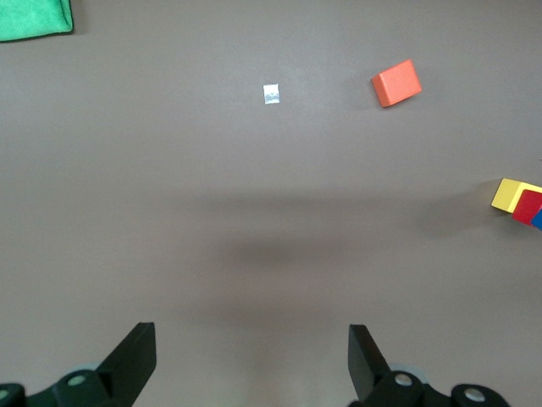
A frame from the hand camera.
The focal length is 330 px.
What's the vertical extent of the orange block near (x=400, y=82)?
5.1cm.
